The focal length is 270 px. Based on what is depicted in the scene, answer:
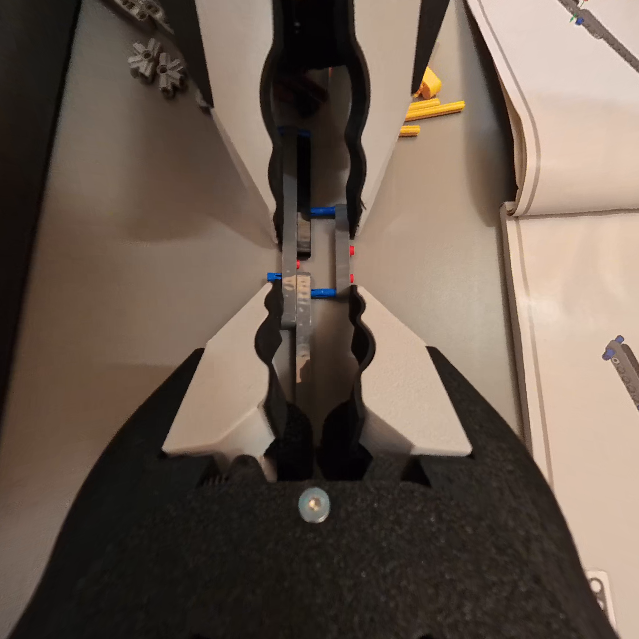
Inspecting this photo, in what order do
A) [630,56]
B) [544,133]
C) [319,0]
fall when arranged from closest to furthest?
[319,0] < [544,133] < [630,56]

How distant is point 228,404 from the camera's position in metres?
0.073

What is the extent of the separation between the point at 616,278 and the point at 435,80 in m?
0.152

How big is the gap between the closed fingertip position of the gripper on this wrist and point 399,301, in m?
0.046

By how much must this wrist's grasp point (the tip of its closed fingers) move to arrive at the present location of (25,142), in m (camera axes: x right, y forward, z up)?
(-0.169, 0.003, 0.087)

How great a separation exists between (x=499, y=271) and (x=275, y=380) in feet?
0.472

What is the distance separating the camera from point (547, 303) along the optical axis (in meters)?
0.146

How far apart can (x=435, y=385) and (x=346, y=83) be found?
191 mm

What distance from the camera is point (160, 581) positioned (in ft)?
0.134

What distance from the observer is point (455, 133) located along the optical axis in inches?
6.43

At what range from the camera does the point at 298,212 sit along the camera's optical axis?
155 millimetres

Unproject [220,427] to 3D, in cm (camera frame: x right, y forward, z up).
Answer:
(-2.5, 6.7, -2.7)

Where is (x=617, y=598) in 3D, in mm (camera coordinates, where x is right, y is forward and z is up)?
(143, 128, -134)

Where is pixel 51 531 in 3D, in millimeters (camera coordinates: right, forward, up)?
(-141, 141, -111)

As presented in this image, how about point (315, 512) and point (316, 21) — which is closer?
point (315, 512)

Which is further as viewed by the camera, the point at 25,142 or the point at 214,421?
the point at 25,142

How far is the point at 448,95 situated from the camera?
0.166m

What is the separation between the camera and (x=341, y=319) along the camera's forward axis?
0.152 metres

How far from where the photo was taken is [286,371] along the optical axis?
14.9 cm

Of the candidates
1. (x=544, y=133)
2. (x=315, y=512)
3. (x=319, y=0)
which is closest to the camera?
(x=315, y=512)

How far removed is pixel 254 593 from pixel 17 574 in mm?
199

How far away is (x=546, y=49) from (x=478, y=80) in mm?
41

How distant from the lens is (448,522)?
47 mm

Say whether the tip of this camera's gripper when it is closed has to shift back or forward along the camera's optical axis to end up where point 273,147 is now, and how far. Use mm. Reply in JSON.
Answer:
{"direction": "back", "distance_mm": 38}

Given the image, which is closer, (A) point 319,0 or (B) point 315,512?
(B) point 315,512

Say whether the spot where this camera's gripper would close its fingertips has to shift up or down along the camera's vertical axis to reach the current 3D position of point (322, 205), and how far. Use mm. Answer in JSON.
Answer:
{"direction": "up", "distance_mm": 53}

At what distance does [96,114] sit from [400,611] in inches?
10.46
